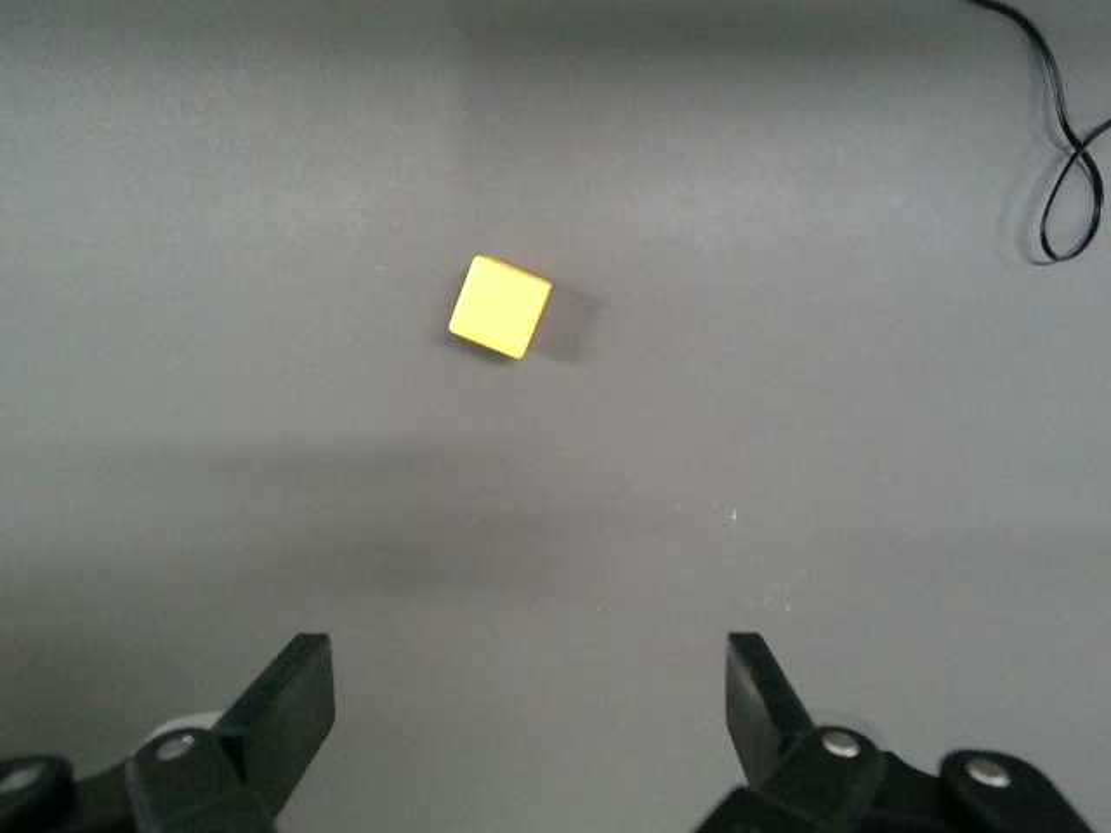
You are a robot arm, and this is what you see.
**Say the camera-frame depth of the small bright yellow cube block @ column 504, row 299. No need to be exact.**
17 in.

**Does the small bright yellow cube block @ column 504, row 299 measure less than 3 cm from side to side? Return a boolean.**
False

